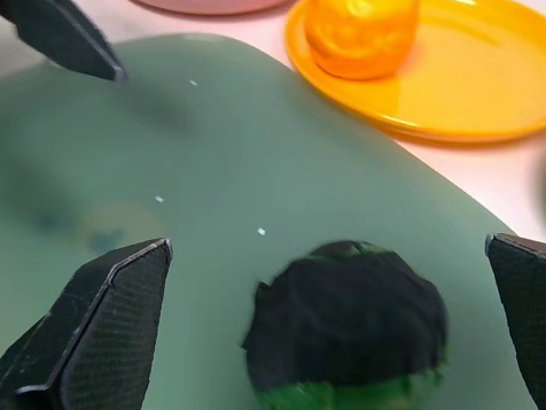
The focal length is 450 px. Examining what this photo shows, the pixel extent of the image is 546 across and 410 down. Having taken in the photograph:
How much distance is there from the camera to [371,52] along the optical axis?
0.28 meters

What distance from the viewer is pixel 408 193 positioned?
22.3 cm

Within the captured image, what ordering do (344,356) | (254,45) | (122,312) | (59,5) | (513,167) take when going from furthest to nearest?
1. (254,45)
2. (513,167)
3. (59,5)
4. (344,356)
5. (122,312)

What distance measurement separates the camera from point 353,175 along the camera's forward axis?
0.23m

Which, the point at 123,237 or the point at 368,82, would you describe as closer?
the point at 123,237

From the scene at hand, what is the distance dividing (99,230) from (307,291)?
0.12 metres

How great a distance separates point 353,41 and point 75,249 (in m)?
0.19

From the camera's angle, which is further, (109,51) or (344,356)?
(109,51)

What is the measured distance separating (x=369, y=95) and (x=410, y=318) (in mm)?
193

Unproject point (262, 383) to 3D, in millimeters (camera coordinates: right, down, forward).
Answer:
(-3, 45, 112)

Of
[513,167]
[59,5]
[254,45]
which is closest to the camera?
[59,5]

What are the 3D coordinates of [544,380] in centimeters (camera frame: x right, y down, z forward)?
(4.8, 3.1, 7.7)

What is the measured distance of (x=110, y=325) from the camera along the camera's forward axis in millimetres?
69

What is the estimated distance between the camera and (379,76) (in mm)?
290

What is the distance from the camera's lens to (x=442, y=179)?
230 mm

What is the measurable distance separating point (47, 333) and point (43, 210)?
0.17 meters

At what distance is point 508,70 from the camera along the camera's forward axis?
11.90 inches

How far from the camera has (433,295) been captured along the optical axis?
120 millimetres

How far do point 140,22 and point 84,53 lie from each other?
7.39 inches

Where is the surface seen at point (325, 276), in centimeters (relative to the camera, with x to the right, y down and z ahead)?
(1.4, 1.9, 11.7)

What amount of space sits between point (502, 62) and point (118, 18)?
279 mm

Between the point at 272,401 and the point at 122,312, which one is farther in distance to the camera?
the point at 272,401

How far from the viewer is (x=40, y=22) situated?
0.574 feet
